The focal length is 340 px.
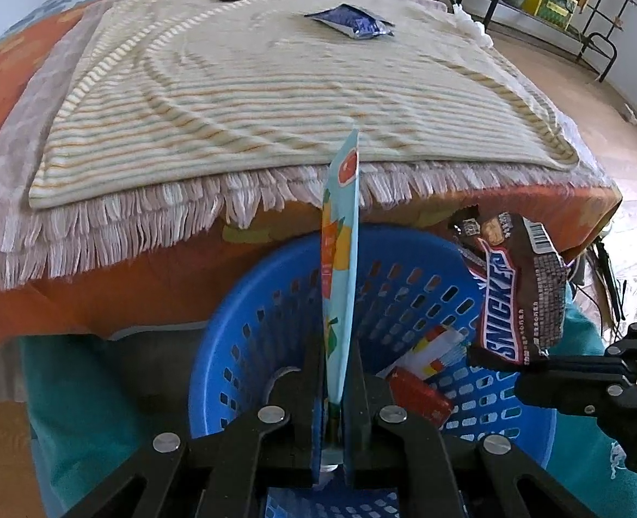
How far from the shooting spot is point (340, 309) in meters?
0.092

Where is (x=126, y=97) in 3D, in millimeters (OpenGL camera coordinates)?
(-145, 120, -200)

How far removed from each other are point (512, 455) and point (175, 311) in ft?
0.788

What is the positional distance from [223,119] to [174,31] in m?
0.175

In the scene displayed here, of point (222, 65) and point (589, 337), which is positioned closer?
point (222, 65)

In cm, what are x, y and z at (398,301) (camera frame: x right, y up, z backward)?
(7.5, -3.9, -30.6)

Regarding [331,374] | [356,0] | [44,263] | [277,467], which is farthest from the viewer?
[356,0]

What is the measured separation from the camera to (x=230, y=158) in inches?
7.09

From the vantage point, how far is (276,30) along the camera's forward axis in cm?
28.0

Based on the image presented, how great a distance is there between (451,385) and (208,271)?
25.3 cm

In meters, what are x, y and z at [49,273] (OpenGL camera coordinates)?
(-0.148, -0.007, -0.141)

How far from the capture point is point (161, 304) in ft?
0.723

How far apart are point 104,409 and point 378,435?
0.286m

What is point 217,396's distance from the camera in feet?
0.617

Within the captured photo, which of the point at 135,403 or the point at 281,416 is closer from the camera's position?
the point at 281,416

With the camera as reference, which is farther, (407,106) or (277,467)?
(407,106)

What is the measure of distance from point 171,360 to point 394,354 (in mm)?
244

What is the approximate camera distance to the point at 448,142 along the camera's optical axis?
22.1 cm

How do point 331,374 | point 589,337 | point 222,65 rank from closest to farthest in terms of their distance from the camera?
point 331,374
point 222,65
point 589,337

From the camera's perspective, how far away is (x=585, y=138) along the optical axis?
3.200 ft

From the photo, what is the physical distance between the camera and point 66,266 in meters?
0.145

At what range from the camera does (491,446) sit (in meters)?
0.059

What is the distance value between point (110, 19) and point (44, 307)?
1.188 feet
